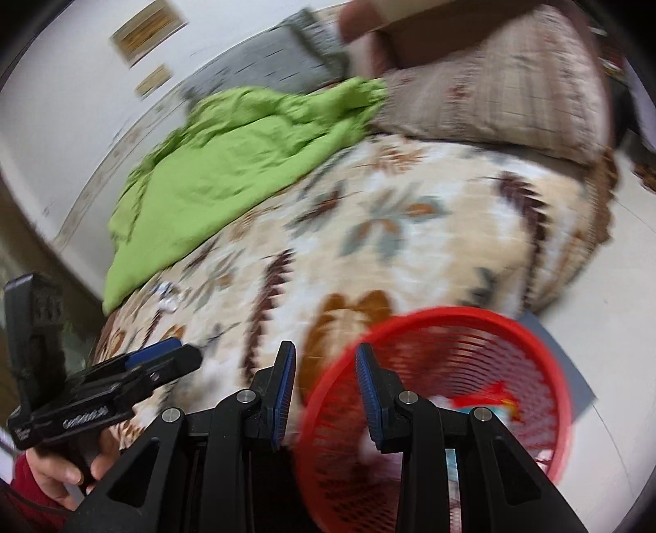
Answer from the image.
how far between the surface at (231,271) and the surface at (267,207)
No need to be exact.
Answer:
21 centimeters.
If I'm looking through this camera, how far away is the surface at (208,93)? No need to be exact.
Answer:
68 centimeters.
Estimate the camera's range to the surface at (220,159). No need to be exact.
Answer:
71 centimeters.
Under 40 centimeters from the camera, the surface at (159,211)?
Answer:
No.
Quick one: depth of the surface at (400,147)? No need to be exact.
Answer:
46 centimeters.
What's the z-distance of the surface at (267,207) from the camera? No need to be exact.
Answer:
59 centimeters.
